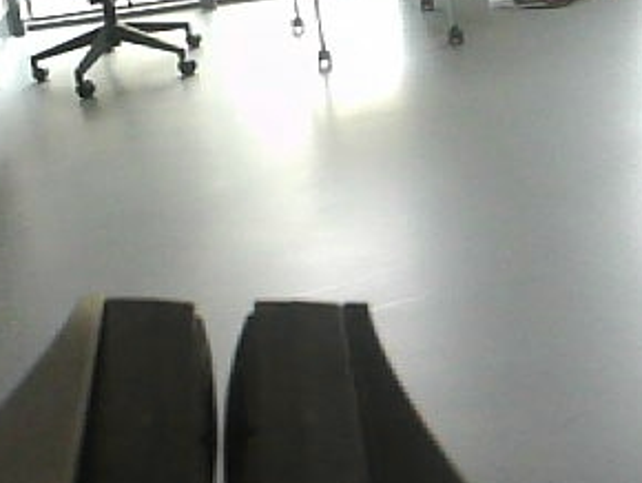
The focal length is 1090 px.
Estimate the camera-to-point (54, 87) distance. 3.72 m.
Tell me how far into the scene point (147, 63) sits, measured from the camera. 3.87 m.
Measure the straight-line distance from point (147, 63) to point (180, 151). 0.99 m.
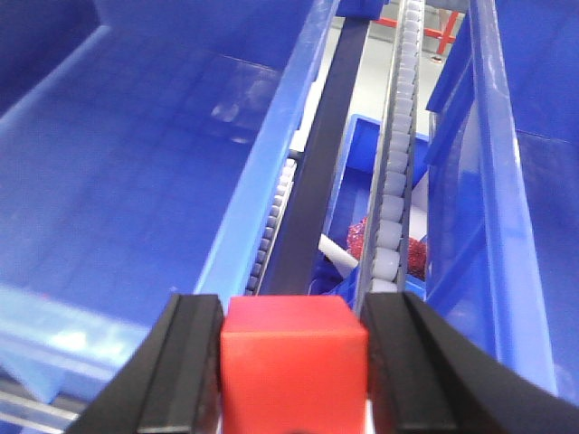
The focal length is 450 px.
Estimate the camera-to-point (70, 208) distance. 0.41 m.
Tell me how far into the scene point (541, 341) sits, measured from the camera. 0.20 m.
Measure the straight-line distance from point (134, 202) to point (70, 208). 0.06 m.
